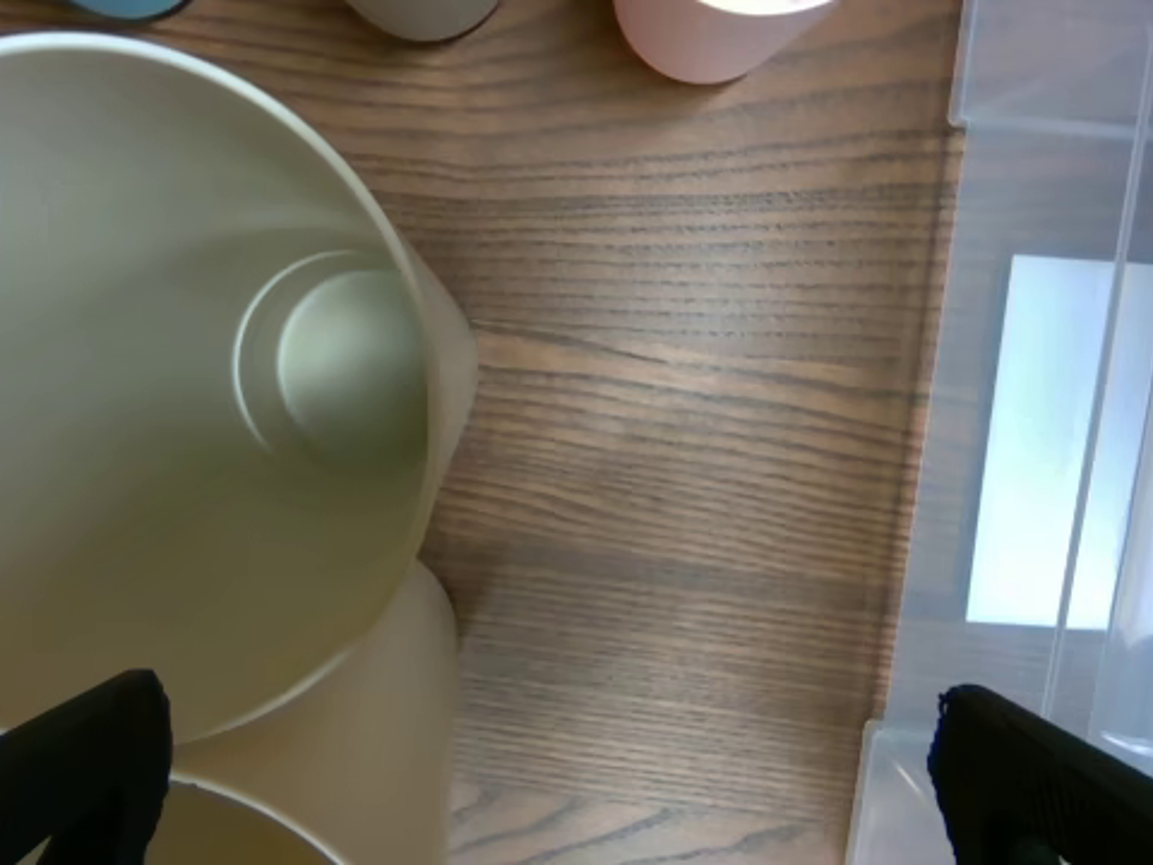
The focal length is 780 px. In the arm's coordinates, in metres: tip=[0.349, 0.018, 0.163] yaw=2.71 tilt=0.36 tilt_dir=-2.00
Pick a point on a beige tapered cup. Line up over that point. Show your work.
Beige tapered cup: at (130, 344)
Spot straight below the gripper: (553, 486)
Error right in the picture ≈ -0.100 m
Error up in the picture ≈ 0.044 m
Picture right, in the arm's axes = (cos(yaw), sin(yaw)) = (cos(2.71), sin(2.71)) = (-0.908, 0.418)
Picture up, in the arm's axes = (-sin(yaw), cos(yaw)) = (-0.418, -0.908)
Move = error right × picture right + error up × picture up = -0.100 × (-0.908, 0.418) + 0.044 × (-0.418, -0.908) = (0.072, -0.082) m
Target = tip + move = (0.349, 0.018) + (0.072, -0.082) = (0.421, -0.064) m
Distance to move = √(0.072² + (-0.082)²) = 0.109 m
Lined up already (within 0.02 m)? 0.109 ≥ 0.02, so no
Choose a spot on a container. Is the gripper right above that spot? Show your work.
Container: at (1122, 106)
Spot straight below the gripper: (553, 486)
Error right in the picture ≈ 0.181 m
Error up in the picture ≈ 0.126 m
Picture right, in the arm's axes = (cos(yaw), sin(yaw)) = (cos(2.71), sin(2.71)) = (-0.908, 0.418)
Picture up, in the arm's axes = (-sin(yaw), cos(yaw)) = (-0.418, -0.908)
Move = error right × picture right + error up × picture up = 0.181 × (-0.908, 0.418) + 0.126 × (-0.418, -0.908) = (-0.217, -0.039) m
Target = tip + move = (0.349, 0.018) + (-0.217, -0.039) = (0.132, -0.021) m
Distance to move = √((-0.217)² + (-0.039)²) = 0.220 m
Lined up (within 0.02 m)? 0.220 ≥ 0.02, so no
